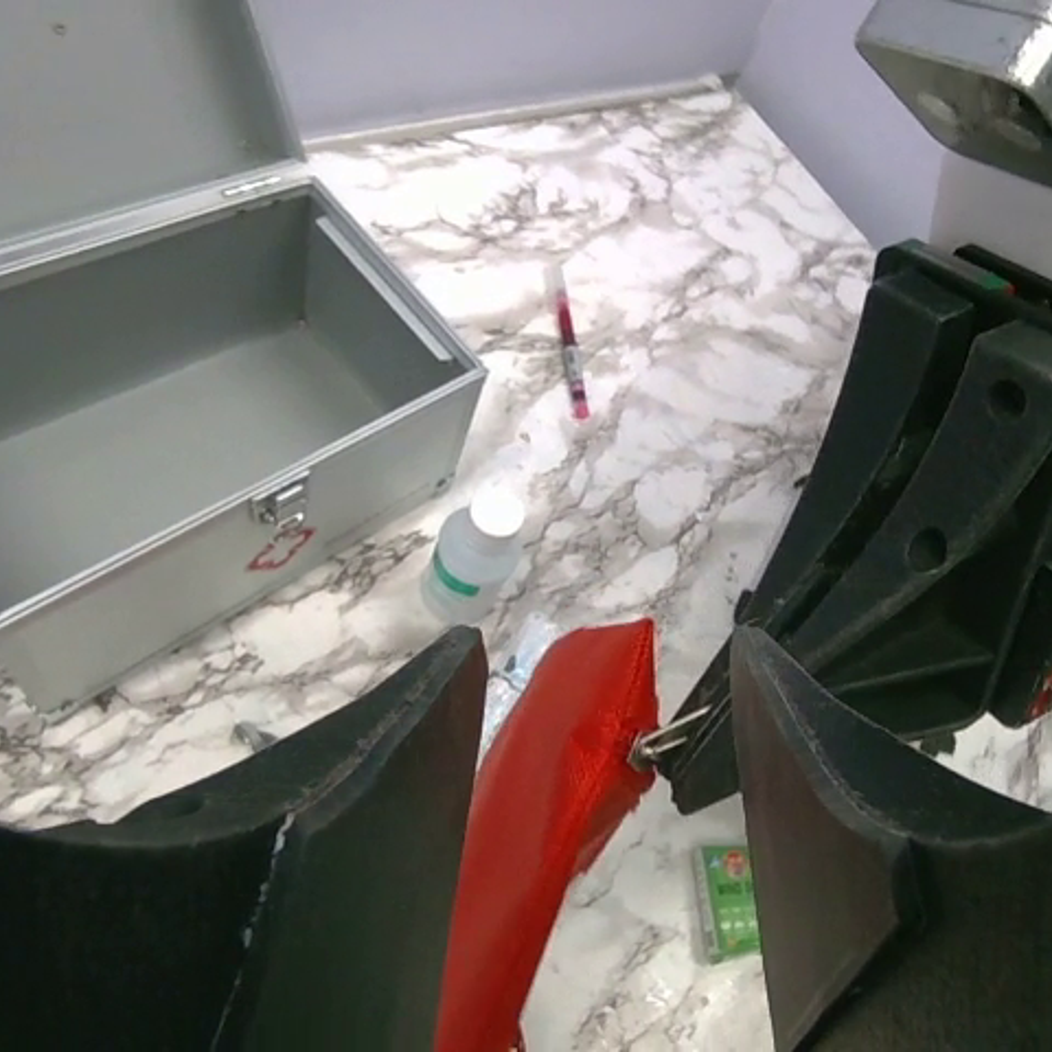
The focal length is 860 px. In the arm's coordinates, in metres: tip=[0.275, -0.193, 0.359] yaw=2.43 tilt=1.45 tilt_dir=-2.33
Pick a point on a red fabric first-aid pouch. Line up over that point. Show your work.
Red fabric first-aid pouch: at (559, 783)
Where the gripper would land: (527, 752)
Gap right in the image ≈ 0.006 m
Gap up in the image ≈ -0.010 m
Image right, in the arm's axes = (cos(yaw), sin(yaw)) = (cos(2.43), sin(2.43)) = (-0.757, 0.653)
Image up, in the arm's axes = (-sin(yaw), cos(yaw)) = (-0.653, -0.757)
Move = gap right × image right + gap up × image up = 0.006 × (-0.757, 0.653) + (-0.010) × (-0.653, -0.757) = (0.002, 0.011) m
Goal = tip + move = (0.275, -0.193) + (0.002, 0.011) = (0.277, -0.182) m
Length of the move = √(0.002² + 0.011²) = 0.011 m
Lined up before moving (within 0.02 m)? 0.011 < 0.02, so yes
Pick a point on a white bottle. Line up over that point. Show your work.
White bottle: at (476, 557)
Where the gripper would land: (527, 752)
Gap right in the image ≈ 0.009 m, after correcting for the viewing angle (in raw pixels, the point is left of the landing spot)
Gap up in the image ≈ 0.169 m
Image right, in the arm's axes = (cos(yaw), sin(yaw)) = (cos(2.43), sin(2.43)) = (-0.757, 0.653)
Image up, in the arm's axes = (-sin(yaw), cos(yaw)) = (-0.653, -0.757)
Move = gap right × image right + gap up × image up = 0.009 × (-0.757, 0.653) + 0.169 × (-0.653, -0.757) = (-0.117, -0.122) m
Goal = tip + move = (0.275, -0.193) + (-0.117, -0.122) = (0.158, -0.315) m
Length of the move = √((-0.117)² + (-0.122)²) = 0.169 m
Lined up before moving (within 0.02 m)? 0.169 ≥ 0.02, so no
